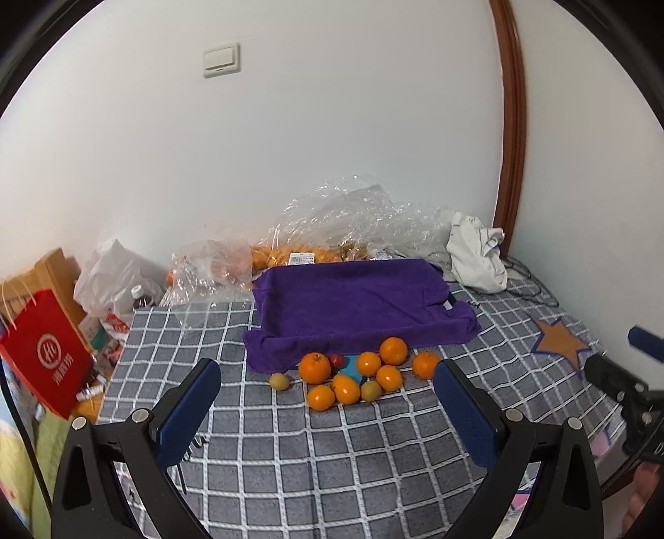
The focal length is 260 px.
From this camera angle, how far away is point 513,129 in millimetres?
497

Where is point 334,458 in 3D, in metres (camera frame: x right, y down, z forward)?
(0.007, 0.184, 0.232)

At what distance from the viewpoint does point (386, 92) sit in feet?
1.564

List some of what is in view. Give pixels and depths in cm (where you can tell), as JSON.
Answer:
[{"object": "red shopping bag", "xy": [45, 353]}, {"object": "purple towel-lined tray", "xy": [353, 299], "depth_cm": 47.3}, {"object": "plain white wall", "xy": [332, 145], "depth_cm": 53.8}, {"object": "light switch", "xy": [221, 59]}]

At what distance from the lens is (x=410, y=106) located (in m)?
0.500

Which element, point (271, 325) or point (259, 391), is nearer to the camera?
point (259, 391)

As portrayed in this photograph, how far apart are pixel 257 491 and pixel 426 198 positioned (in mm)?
726

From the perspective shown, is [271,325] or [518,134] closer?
[271,325]

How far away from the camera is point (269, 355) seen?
33.1cm

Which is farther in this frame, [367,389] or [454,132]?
[454,132]

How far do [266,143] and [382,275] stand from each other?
1.319 feet

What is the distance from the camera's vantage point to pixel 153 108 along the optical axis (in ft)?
1.299

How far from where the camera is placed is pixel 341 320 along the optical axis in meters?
0.424

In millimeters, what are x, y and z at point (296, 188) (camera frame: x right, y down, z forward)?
(-76, -242, 582)

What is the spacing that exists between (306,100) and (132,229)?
57.1 cm

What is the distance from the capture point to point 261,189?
56.9 centimetres

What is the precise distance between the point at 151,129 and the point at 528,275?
1.084 metres

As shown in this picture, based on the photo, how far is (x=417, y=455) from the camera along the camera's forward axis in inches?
9.02
